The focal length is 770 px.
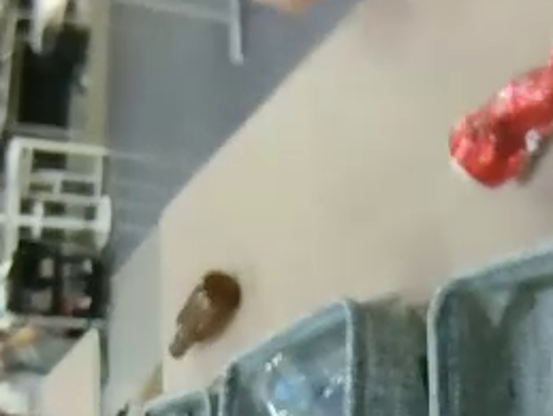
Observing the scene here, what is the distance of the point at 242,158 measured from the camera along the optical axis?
997mm

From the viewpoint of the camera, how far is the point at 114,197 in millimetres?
5491

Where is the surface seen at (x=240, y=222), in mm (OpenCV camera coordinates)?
(-46, 18, 990)

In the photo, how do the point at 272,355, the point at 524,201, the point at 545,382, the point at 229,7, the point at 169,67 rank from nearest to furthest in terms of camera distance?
1. the point at 545,382
2. the point at 524,201
3. the point at 272,355
4. the point at 229,7
5. the point at 169,67

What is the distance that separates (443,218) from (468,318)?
0.148m

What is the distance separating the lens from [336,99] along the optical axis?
784mm

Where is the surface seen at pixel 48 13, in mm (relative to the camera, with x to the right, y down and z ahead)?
(-891, -779, 2915)

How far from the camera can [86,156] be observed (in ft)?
18.415

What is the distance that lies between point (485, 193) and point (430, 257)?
0.269 ft

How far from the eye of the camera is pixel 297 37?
294.1 cm

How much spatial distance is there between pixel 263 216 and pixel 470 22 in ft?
1.327

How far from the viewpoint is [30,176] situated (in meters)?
5.458

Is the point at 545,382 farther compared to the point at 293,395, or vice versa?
the point at 293,395

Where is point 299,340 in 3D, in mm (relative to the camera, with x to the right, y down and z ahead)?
(20, 115, 673)

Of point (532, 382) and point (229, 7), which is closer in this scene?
point (532, 382)

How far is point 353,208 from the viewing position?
734 mm

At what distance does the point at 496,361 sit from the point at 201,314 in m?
0.570

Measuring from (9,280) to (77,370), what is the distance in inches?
111.72

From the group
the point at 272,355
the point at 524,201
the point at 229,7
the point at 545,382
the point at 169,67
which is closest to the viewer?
the point at 545,382

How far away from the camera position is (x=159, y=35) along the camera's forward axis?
4756 mm

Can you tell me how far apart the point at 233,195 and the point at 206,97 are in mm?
2874

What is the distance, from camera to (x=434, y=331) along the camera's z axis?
18.24 inches

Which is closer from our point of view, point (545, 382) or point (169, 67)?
point (545, 382)
